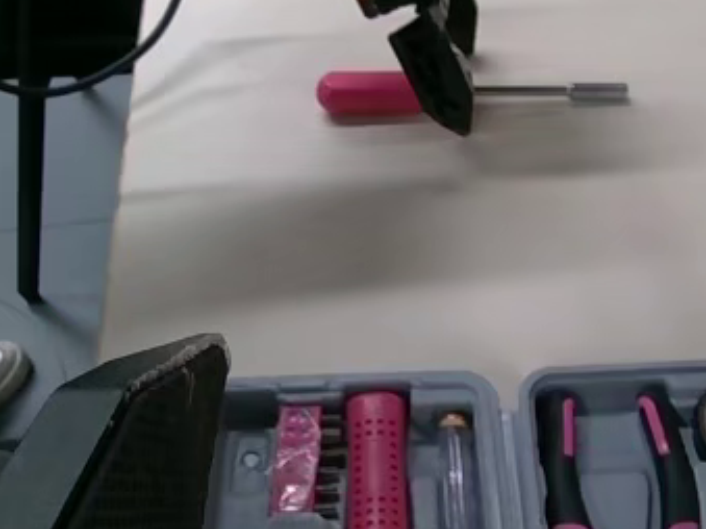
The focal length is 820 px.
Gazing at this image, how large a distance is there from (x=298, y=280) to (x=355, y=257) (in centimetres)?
2.9

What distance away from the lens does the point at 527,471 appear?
30.4cm

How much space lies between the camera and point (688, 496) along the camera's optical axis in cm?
28.4

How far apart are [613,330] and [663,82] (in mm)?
193

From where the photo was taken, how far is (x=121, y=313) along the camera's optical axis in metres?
0.39

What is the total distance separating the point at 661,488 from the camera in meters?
0.29

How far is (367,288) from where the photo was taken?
38.3 cm

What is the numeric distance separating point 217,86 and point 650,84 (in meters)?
0.26

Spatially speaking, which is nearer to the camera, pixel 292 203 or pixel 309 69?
pixel 292 203

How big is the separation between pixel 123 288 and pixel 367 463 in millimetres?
160

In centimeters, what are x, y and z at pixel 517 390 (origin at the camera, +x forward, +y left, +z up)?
(33.8, -6.9, -5.3)

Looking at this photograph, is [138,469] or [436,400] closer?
[138,469]

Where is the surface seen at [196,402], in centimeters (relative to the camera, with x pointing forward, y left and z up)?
(9.3, 1.7, -1.5)

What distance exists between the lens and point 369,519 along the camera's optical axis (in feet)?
0.95

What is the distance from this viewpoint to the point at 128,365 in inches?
3.42

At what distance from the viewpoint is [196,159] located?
456 mm

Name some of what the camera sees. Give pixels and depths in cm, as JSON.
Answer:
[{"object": "pink-handled screwdriver", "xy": [375, 521], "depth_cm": 28.8}]

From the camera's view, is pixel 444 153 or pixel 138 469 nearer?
pixel 138 469
